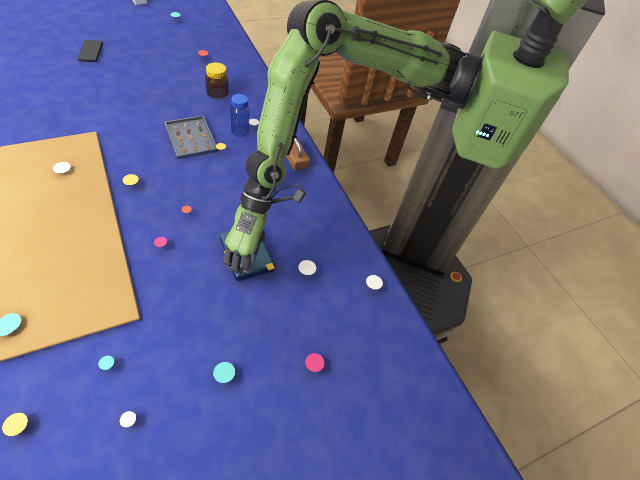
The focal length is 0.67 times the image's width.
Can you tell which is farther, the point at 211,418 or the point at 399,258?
the point at 399,258

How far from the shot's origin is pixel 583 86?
2528mm

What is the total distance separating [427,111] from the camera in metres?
2.833

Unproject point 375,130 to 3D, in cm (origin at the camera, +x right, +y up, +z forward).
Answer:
(33.5, 66.2, 264.4)

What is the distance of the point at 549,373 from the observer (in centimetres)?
182.3

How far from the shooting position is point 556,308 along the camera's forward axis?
202.7 cm

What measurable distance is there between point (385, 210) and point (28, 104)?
1.558 meters

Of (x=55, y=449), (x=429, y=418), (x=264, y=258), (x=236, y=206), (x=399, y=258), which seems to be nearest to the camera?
(x=55, y=449)

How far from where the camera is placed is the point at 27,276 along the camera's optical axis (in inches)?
38.14

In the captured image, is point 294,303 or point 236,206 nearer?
point 294,303

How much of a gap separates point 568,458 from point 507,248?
96.7cm

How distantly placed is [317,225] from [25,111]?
0.936m

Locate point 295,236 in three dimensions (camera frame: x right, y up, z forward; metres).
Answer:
(-0.064, 0.009, 1.146)

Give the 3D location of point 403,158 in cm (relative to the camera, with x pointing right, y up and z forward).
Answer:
(48.1, 47.0, 252.3)

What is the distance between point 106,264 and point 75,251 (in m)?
0.083

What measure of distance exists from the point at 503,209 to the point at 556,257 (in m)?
0.362

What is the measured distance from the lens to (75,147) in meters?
1.220

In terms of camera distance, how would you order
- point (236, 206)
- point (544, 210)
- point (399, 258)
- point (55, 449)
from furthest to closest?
point (544, 210), point (399, 258), point (236, 206), point (55, 449)

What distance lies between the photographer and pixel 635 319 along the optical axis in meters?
2.049

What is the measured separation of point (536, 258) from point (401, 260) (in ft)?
2.886

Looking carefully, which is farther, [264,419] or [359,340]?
[359,340]

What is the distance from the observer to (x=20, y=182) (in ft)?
3.681

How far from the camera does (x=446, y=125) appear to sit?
4.126 feet
